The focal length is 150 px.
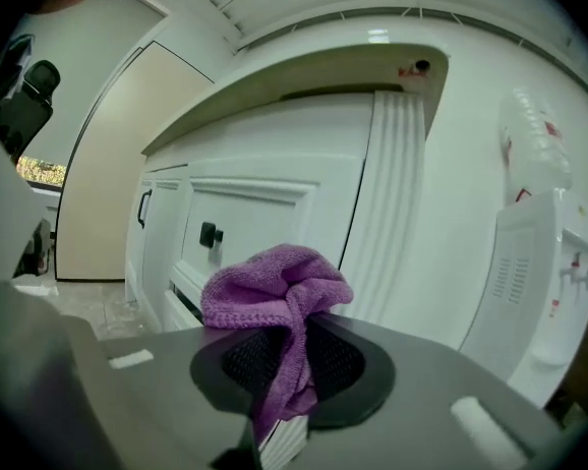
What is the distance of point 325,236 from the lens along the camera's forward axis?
0.404 feet

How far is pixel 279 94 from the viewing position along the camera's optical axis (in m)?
0.160

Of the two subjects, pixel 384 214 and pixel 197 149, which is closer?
pixel 384 214

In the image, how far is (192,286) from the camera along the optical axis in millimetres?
198

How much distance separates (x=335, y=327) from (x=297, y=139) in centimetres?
17.4

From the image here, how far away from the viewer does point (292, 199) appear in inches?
5.45

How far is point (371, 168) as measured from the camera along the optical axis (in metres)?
0.114

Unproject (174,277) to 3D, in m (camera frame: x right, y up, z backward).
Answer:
(-0.209, -0.073, -0.228)

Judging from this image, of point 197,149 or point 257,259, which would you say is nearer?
point 257,259

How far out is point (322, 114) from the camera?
0.142m

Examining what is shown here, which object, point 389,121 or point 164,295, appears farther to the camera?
point 164,295

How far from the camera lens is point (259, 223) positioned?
0.158 m

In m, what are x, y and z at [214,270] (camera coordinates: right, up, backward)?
(-0.105, -0.046, -0.189)

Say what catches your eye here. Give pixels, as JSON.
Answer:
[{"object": "white appliance", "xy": [546, 273]}]

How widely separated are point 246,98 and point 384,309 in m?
0.302

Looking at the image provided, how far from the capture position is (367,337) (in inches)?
2.41

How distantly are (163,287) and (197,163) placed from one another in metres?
0.272

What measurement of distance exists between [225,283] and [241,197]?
116 mm
